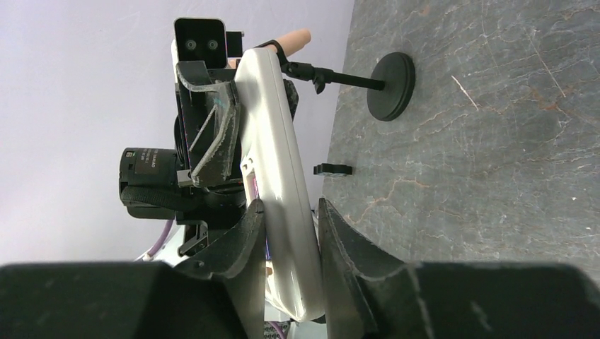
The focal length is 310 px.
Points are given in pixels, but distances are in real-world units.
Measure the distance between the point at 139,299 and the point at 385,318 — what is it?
1.38 inches

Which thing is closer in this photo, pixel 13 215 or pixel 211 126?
pixel 211 126

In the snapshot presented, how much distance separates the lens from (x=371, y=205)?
55.4cm

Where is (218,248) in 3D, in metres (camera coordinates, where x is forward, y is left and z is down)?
(0.086, 0.022, 0.022)

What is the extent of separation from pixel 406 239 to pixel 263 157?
38.0 cm

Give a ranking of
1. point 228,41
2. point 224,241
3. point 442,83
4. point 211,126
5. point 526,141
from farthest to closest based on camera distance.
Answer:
point 442,83
point 526,141
point 228,41
point 211,126
point 224,241

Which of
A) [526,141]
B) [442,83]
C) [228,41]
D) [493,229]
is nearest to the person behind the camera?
[228,41]

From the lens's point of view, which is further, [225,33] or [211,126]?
[225,33]

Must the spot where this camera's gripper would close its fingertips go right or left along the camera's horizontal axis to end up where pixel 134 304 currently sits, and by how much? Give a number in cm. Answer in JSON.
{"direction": "left", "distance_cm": 1.6}

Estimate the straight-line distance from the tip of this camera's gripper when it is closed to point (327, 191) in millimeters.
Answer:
588

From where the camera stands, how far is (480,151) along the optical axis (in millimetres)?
352

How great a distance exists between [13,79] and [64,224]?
30.2 centimetres

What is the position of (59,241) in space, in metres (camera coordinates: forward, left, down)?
(0.659, 0.521, 0.155)

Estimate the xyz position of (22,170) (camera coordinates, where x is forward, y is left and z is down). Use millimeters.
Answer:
(610, 556, 1)

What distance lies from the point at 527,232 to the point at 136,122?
0.690 metres

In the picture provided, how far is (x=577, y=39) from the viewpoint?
0.891ft

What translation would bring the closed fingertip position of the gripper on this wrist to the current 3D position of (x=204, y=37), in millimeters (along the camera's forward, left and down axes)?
(107, 78, -130)

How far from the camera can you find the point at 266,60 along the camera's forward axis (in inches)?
5.80

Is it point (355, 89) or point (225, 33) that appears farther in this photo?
point (355, 89)

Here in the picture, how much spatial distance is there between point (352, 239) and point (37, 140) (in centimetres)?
74.7

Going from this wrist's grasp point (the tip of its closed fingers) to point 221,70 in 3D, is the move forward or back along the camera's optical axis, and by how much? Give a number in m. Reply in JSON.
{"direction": "forward", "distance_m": 0.098}

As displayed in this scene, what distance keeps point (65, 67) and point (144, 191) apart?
50.0 centimetres

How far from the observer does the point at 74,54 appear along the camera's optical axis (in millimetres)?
590

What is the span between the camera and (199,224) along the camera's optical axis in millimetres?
319

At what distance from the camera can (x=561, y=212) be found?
27.0cm

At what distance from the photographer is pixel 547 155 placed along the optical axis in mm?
285

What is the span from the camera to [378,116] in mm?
530
